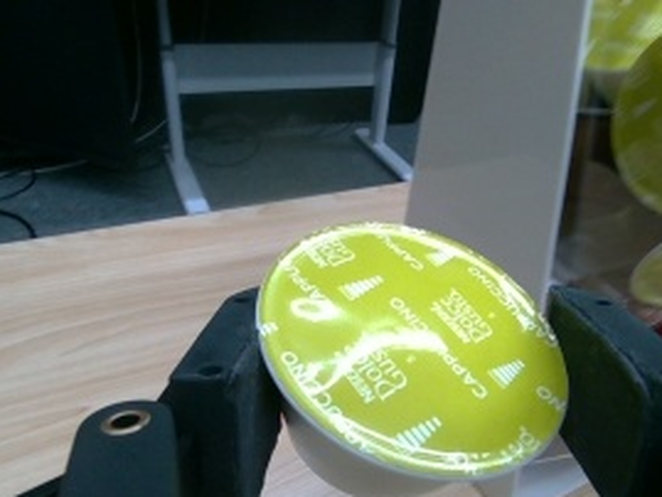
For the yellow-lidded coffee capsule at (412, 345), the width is 4.7 cm.
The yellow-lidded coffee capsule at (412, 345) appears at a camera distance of 7.6 cm.
